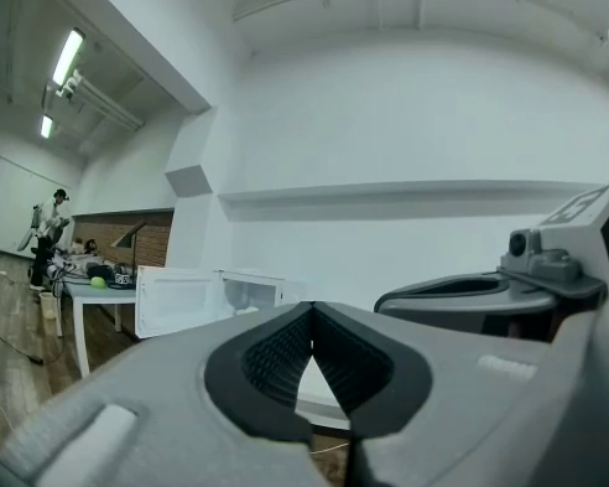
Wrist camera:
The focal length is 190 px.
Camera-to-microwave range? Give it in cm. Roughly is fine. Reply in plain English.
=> About 108 centimetres.
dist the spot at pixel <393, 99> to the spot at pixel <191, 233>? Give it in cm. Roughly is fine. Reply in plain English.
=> Straight line: 160 centimetres.
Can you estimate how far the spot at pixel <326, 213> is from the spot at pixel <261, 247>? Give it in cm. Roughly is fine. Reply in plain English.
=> Estimated: 47 centimetres.
